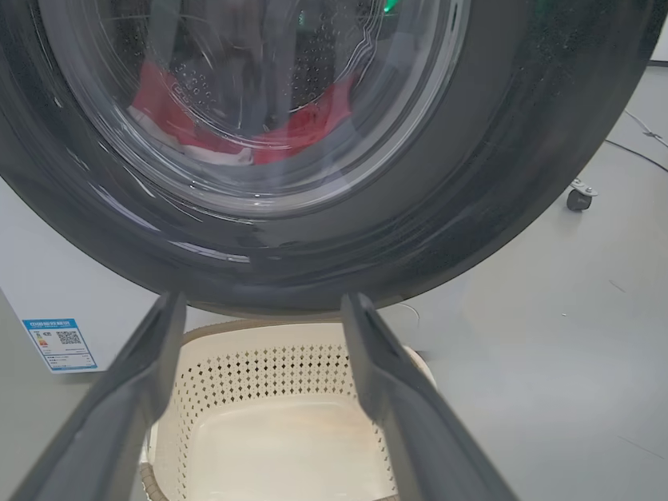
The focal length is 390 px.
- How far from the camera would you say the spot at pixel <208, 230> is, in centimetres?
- It's roughly 33.5 cm from the lens.
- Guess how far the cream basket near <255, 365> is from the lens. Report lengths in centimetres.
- Looks like 46.4 cm.
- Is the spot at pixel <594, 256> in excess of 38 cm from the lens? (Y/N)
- Y
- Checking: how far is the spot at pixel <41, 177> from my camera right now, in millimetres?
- Somewhere near 267 mm.
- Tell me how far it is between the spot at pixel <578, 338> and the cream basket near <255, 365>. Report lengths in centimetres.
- Roughly 60.0 cm.
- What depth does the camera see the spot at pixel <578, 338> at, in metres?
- The camera is 0.754 m from the spot at pixel <578, 338>.
